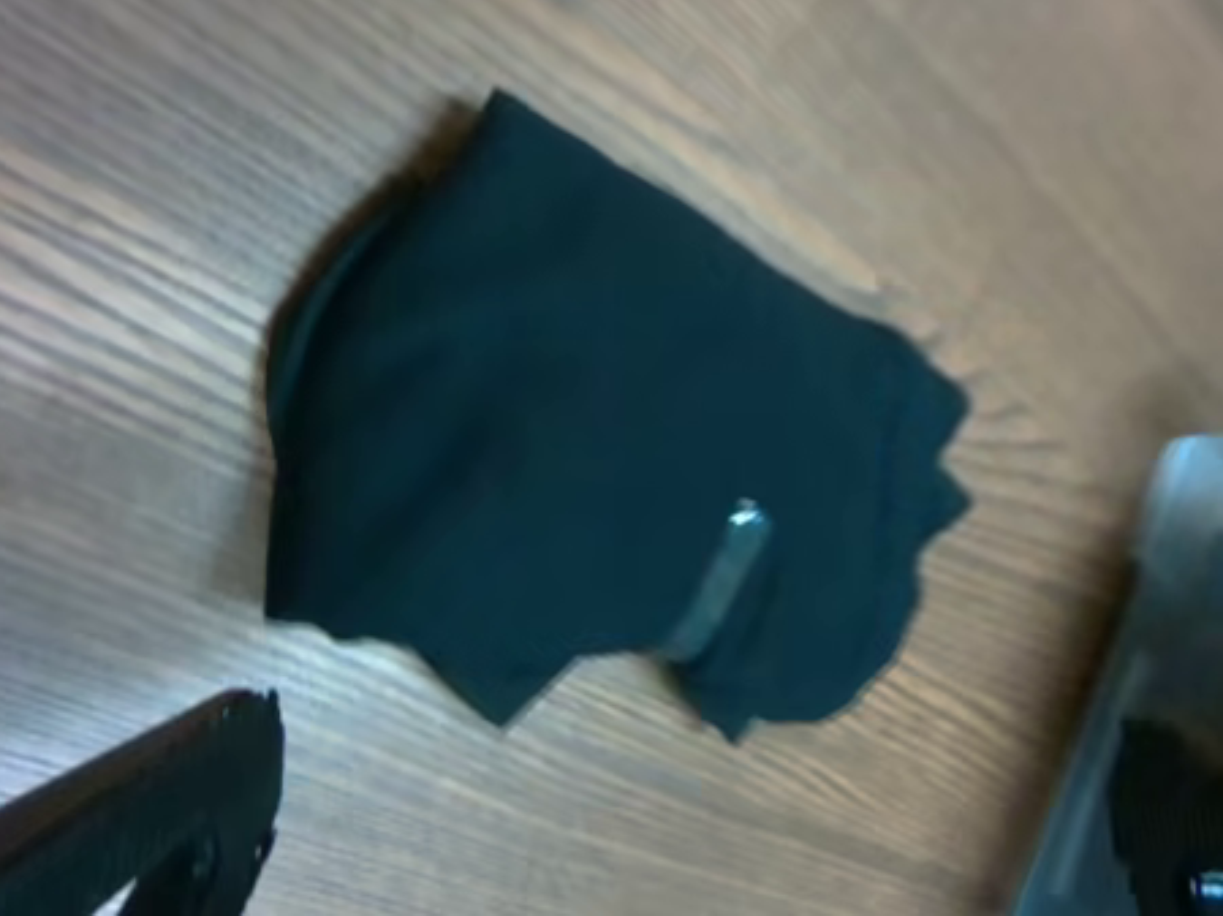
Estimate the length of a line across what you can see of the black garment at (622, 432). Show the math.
Actual span ≈ 15.3 cm
Edge pixels: (462, 695), (737, 245)
Span in the image = sqrt((737 - 462)^2 + (695 - 245)^2) = 527 px
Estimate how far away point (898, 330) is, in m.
0.319
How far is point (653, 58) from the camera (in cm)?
27.6
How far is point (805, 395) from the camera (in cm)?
27.7
